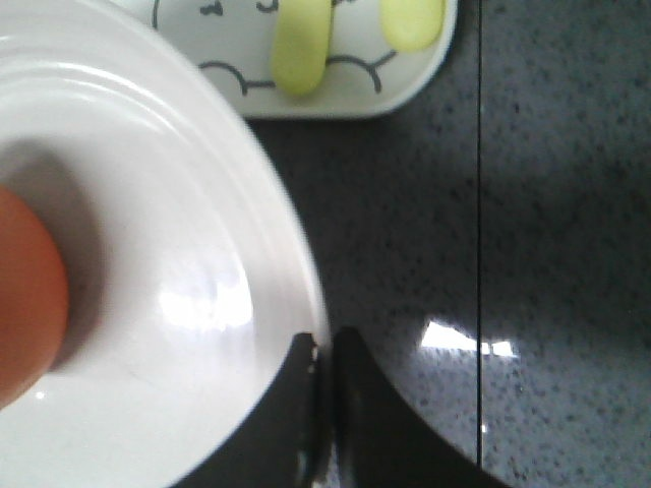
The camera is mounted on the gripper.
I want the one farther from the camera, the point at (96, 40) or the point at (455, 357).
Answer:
The point at (455, 357)
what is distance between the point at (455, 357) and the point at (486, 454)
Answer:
3.7 cm
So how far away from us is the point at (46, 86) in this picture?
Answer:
13.8 cm
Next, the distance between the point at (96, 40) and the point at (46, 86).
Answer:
2.5 cm
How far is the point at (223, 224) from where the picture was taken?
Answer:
13.4 cm
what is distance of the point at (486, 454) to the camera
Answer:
18.7 cm
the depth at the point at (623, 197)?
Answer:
16.8 cm
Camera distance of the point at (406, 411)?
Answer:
7.9 cm
